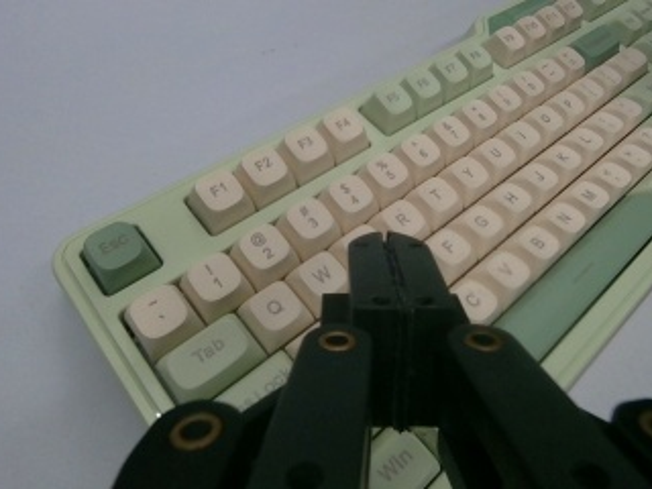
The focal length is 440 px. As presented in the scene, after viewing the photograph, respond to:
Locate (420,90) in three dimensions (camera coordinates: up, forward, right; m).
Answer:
(0.068, 0.193, 0.042)

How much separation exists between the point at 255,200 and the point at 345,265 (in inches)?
1.64

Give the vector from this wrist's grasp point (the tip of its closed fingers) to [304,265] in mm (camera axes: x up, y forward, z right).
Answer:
(1, 33, -20)

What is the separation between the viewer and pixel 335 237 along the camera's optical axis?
0.513 ft

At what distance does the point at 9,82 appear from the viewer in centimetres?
23.7

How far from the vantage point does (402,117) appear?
0.615ft

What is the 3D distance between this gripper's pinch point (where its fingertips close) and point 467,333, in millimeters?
44

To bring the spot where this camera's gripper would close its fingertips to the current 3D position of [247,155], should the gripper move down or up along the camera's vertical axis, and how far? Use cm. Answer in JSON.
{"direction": "up", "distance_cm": 4.0}

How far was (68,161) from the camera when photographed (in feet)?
0.684

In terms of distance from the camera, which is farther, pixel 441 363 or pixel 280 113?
pixel 280 113

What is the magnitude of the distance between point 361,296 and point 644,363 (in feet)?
0.493

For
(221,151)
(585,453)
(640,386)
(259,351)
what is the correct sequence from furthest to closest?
(221,151), (640,386), (259,351), (585,453)

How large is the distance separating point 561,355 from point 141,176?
187mm

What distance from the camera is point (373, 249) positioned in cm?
9.1

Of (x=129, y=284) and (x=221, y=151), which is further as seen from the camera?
(x=221, y=151)

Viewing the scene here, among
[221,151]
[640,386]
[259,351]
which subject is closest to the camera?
[259,351]

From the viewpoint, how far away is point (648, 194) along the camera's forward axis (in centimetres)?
17.9

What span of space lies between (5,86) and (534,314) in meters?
0.276

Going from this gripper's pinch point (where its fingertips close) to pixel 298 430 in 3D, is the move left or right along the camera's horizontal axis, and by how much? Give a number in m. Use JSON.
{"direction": "left", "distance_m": 0.016}

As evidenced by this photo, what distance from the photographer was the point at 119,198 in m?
0.198

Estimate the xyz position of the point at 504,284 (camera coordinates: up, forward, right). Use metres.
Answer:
(-0.013, 0.148, 0.061)

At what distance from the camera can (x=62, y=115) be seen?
8.89 inches

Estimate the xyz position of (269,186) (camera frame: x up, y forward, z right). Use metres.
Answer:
(0.021, 0.159, -0.020)

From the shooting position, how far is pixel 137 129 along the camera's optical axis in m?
0.223

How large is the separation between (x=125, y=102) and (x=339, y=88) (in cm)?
11.5

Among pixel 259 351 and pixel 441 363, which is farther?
pixel 259 351

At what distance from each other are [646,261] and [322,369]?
0.527ft
